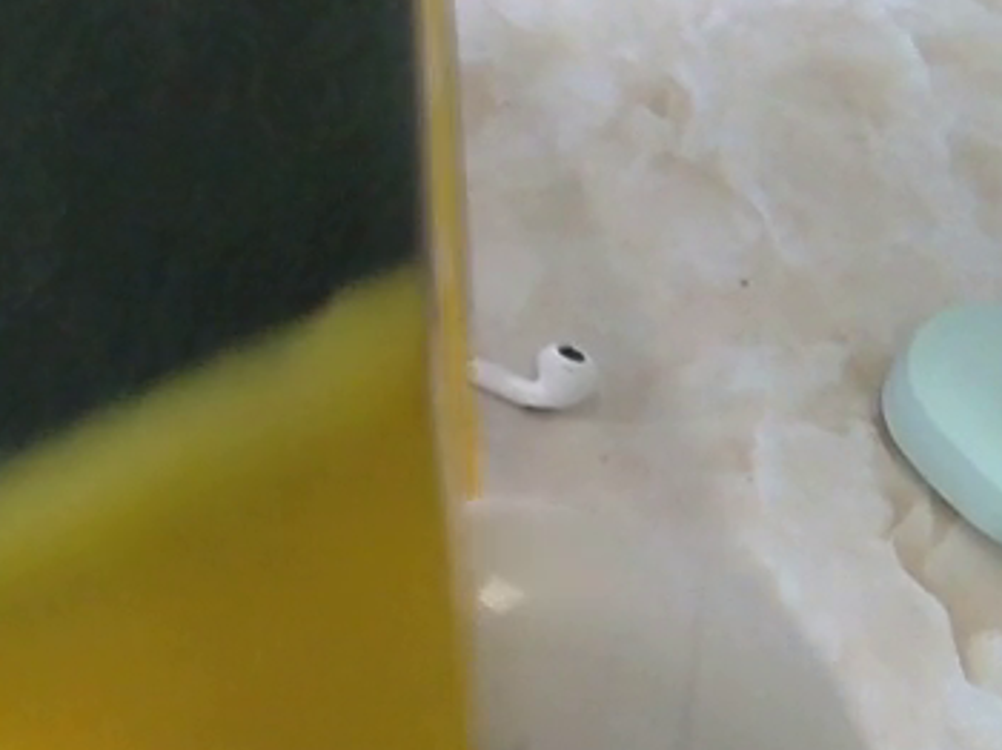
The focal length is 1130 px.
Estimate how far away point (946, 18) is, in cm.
32.3
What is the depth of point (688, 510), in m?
0.263
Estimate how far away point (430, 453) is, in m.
0.049
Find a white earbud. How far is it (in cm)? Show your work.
Pixel: (562, 379)
Edge pixels: (473, 377), (596, 377)
Size in the image = 596 - 473 = 123 px
Actual size ≈ 3.0 cm
Depth = focal length × actual size / size in the image = 1130 × 3.0 / 123 = 27.6 cm
